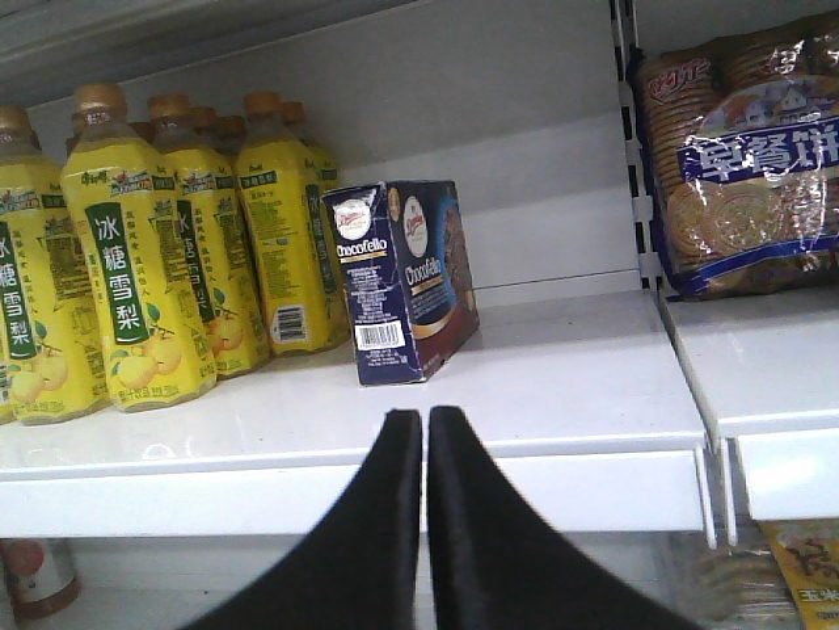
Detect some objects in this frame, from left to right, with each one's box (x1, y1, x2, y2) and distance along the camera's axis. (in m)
1. yellow drink bottle: [0, 106, 107, 425]; 0.437 m
2. red and white can: [0, 538, 80, 620]; 0.779 m
3. yellow drink bottle: [0, 358, 14, 425]; 0.475 m
4. yellow drink bottle: [62, 84, 216, 411]; 0.411 m
5. yellow drink bottle: [148, 94, 270, 378]; 0.484 m
6. yellow drink bottle: [190, 106, 219, 151]; 0.541 m
7. yellow drink bottle: [216, 116, 248, 163]; 0.603 m
8. yellow drink bottle: [236, 92, 342, 354]; 0.513 m
9. yellow drink bottle: [282, 101, 349, 345]; 0.584 m
10. dark blue Chocofello box: [324, 181, 478, 385]; 0.383 m
11. clear plastic package: [633, 14, 839, 298]; 0.447 m
12. clear plastic package: [662, 528, 802, 630]; 0.481 m
13. yellow snack package: [760, 520, 839, 630]; 0.492 m

